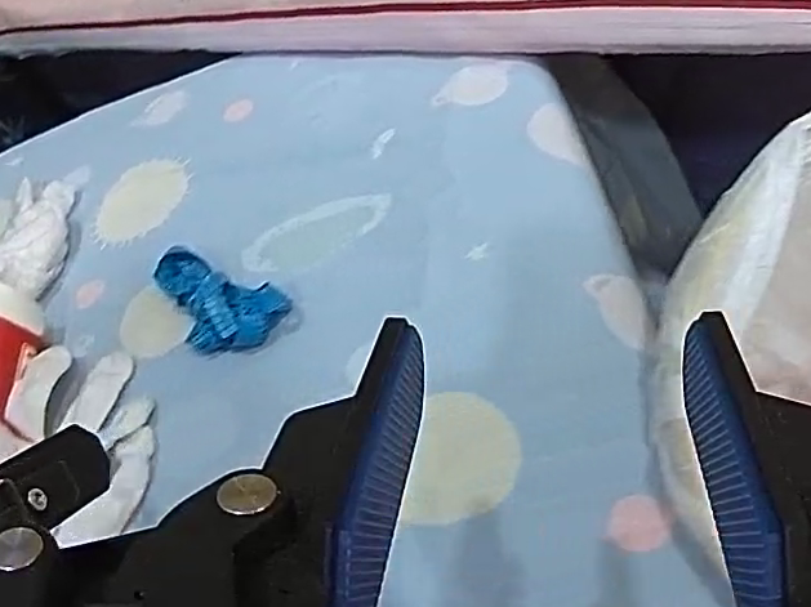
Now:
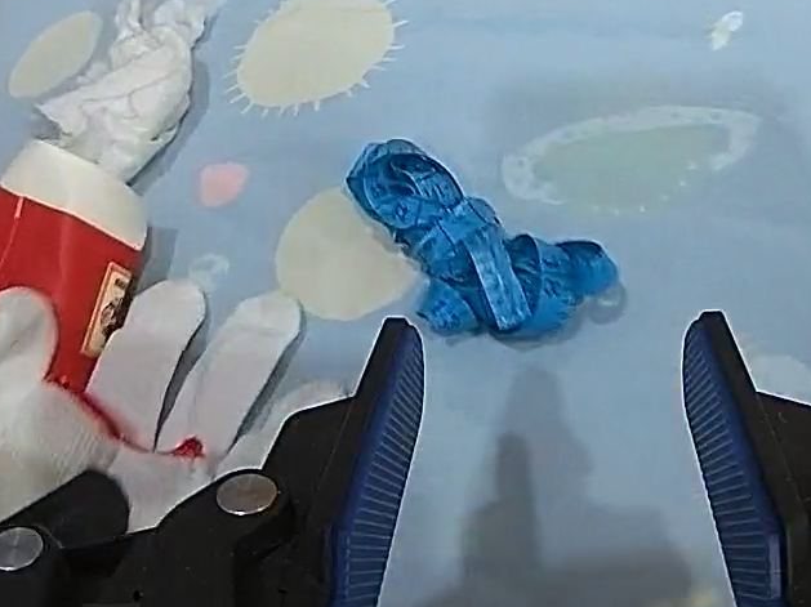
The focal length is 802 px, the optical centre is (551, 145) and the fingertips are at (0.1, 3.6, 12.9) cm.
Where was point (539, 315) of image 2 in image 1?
[243, 330]
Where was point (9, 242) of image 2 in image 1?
out of view
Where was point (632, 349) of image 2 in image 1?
[303, 347]
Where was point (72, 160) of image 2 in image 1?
out of view
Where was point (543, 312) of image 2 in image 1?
[245, 327]
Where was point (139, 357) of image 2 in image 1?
[42, 398]
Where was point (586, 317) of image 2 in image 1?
[280, 332]
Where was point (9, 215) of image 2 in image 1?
out of view
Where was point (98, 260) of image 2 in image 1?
[16, 343]
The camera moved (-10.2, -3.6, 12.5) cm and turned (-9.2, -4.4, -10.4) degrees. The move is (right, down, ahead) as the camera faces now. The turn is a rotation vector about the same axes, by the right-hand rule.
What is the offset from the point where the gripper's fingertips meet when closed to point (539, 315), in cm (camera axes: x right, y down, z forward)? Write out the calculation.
Match in image 1: (243, 330)
Lens distortion: too large to triangulate
Depth ≈ 18.1 cm
Right of the camera = (x - centre x) * depth / focal length = (539 - 551) * 18.1 / 802 = -0.3 cm
Down from the camera = (y - centre y) * depth / focal length = (315 - 145) * 18.1 / 802 = 3.8 cm
From the fingertips = (right, down, depth) - fingertips = (-0.3, 3.8, 18.1) - (0.1, 3.6, 12.9) = (-0.4, 0.2, 5.2) cm
Between the fingers? no
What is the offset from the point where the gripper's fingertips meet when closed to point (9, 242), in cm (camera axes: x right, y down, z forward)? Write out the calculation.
Match in image 1: out of view, so can't triangulate
Depth ≈ 19.3 cm
Right of the camera ≈ -15.8 cm
Down from the camera ≈ 2.8 cm
From the fingertips = (right, down, depth) - fingertips = (-15.8, 2.8, 19.3) - (0.1, 3.6, 12.9) = (-15.9, -0.8, 6.4) cm
Between the fingers? no
